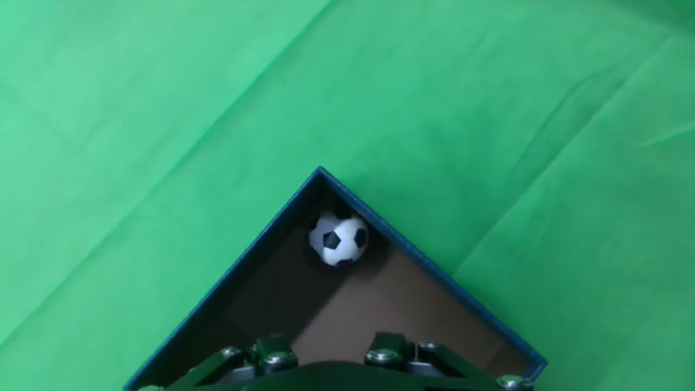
Estimate the camera's range to point (301, 28). In m, please. Digits only.
0.368
depth of point (210, 218)
In m, please. Digits only.
0.354
Report the depth value at point (658, 23). In m, please. Digits only.
0.360
Relative to point (325, 244), how far back does point (110, 176) sit in m? Digits only.
0.050
Distance of point (580, 342) from the lens in m? Digits only.
0.337
